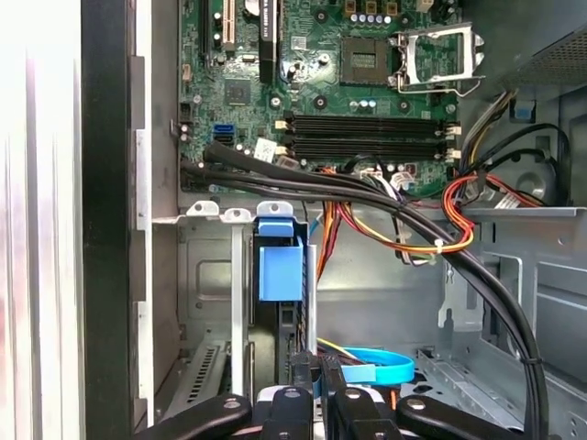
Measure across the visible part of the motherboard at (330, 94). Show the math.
True size: about 24.4 cm
Edges: (179, 90), (456, 98)
Size in the image = sqrt((456 - 179)^2 + (98 - 90)^2) = 277 px
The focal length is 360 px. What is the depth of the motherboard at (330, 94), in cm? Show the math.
Depth = focal length * true size / size in the image = 360 * 24.4 / 277 = 31.7 cm
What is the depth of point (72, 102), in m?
0.316
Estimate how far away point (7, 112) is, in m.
0.312
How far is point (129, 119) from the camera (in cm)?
15.5
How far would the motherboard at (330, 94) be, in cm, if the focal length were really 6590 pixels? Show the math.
Depth = focal length * true size / size in the image = 6590 * 24.4 / 277 = 580.5 cm
